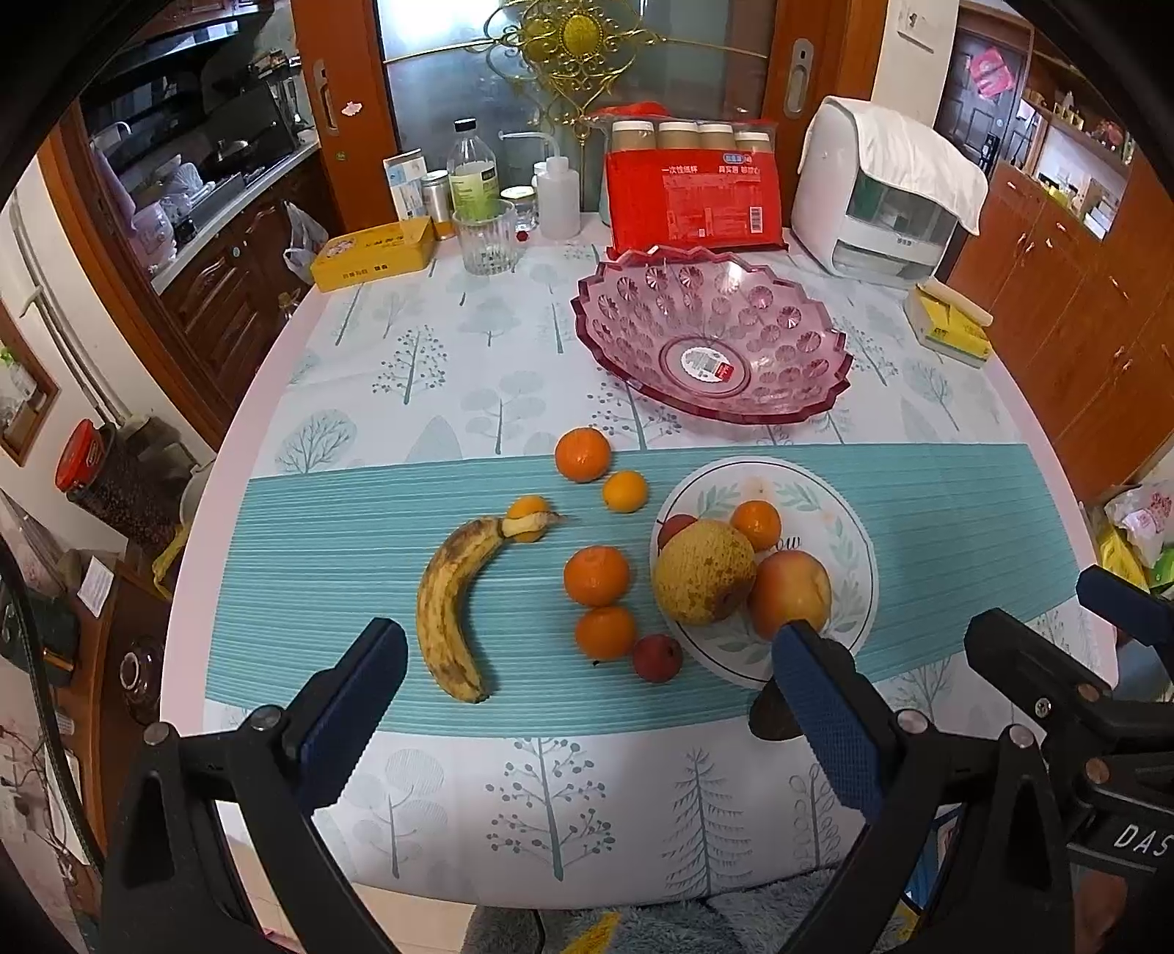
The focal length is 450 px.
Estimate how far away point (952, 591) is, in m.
0.314
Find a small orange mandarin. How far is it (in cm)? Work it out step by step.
Position in the image: (605, 634)
Endpoints: (575, 639), (636, 628)
Apparent size = √((636 - 575)² + (639 - 628)²) = 62 px
Actual size ≈ 4.0 cm
Depth = focal length · actual size / apparent size = 450 · 4.0 / 62 = 29.0 cm
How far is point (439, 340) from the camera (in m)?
0.473
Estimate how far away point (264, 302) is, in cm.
123.1
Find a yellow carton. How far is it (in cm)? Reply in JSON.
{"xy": [397, 246], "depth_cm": 52.3}
